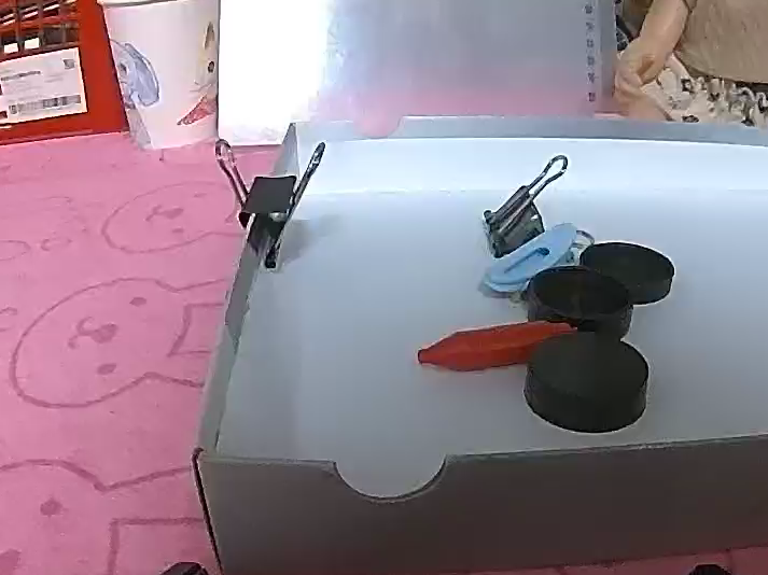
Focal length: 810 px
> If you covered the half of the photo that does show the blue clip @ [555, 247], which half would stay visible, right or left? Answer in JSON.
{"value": "left"}
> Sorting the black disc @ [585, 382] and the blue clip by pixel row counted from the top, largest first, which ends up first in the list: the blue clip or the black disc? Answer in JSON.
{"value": "the black disc"}
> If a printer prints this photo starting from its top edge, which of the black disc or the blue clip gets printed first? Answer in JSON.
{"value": "the blue clip"}
